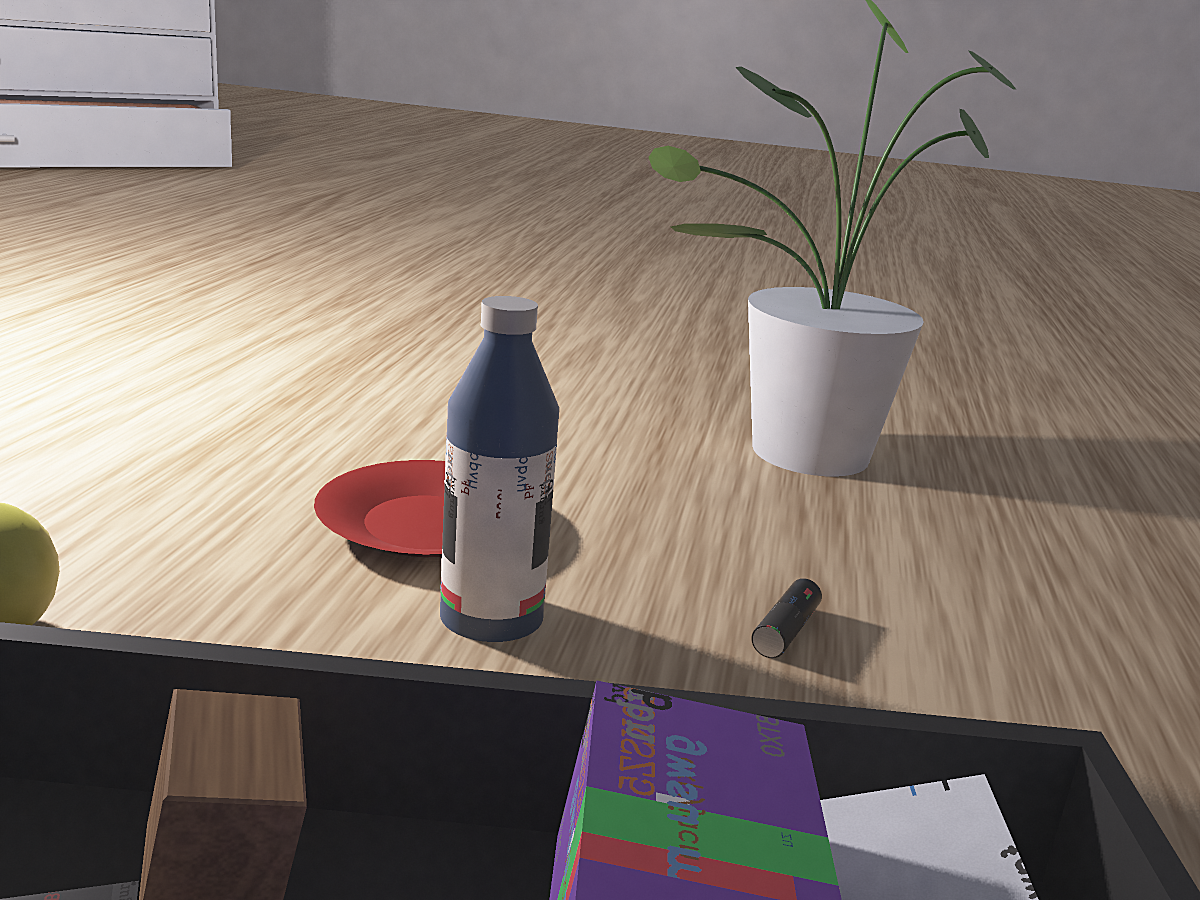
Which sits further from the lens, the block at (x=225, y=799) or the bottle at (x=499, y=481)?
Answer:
the bottle
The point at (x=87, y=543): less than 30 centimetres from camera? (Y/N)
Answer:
N
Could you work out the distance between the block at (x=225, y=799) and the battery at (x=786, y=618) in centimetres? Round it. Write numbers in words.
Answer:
thirty-seven centimetres
